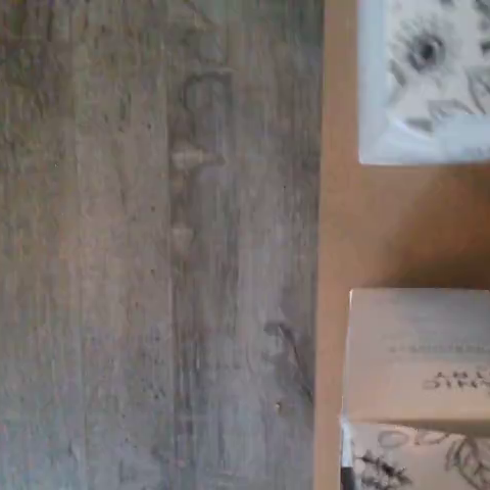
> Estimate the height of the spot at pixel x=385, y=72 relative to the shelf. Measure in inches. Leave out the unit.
7.1
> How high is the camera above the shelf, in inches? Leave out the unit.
11.9
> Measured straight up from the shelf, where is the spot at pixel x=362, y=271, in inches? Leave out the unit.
0.0
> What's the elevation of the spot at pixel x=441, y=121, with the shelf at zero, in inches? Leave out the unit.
7.2
